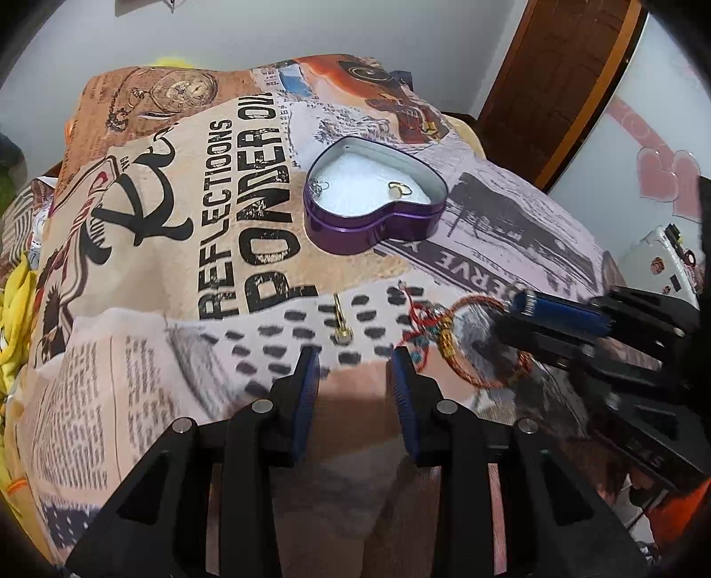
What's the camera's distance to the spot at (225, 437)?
6.7 centimeters

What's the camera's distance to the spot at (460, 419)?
7.1 centimeters

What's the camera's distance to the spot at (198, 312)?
13.2 centimeters

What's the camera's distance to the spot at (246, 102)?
23.8 centimeters

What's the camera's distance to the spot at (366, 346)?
14.1 centimeters

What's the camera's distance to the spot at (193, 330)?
12.3 centimeters

